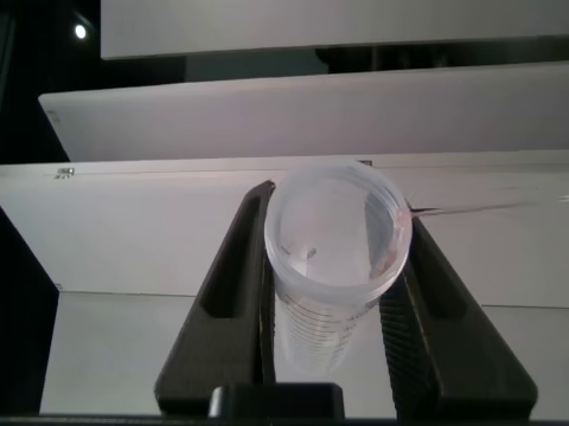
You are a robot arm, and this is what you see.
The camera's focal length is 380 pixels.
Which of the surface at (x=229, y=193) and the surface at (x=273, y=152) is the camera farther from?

surface at (x=273, y=152)

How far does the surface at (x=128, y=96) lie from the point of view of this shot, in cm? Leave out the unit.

100.4

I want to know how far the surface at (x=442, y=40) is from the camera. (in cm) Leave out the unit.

126.7

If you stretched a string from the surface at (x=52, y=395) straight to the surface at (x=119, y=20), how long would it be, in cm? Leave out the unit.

126.3

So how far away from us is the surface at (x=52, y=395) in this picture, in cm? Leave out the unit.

110.3

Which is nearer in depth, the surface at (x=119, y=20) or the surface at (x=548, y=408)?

surface at (x=548, y=408)

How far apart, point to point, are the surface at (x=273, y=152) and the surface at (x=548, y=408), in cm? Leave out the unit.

91.1

